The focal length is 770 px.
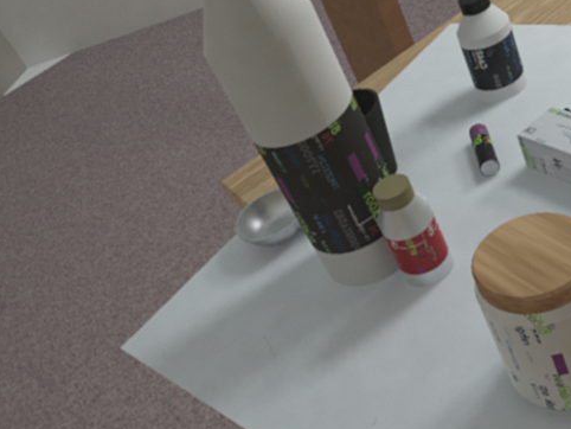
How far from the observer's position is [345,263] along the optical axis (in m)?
0.648

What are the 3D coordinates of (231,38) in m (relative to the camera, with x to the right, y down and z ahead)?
(-0.037, -0.122, 0.535)

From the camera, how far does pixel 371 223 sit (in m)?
0.624

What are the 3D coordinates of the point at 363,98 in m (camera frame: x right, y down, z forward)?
(0.077, -0.115, 0.759)

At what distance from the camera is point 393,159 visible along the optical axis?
0.760 m

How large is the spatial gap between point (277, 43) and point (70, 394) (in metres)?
1.937

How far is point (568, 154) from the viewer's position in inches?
24.26

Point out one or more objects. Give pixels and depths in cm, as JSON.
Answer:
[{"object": "bottle", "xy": [294, 104], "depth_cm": 55.6}, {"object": "battery", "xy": [483, 149], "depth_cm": 70.0}]

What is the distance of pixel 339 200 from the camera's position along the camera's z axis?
1.988 feet

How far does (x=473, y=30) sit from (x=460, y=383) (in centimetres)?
36.9

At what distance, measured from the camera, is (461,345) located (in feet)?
1.844

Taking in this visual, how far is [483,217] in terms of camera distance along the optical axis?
2.158 ft

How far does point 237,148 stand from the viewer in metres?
2.962
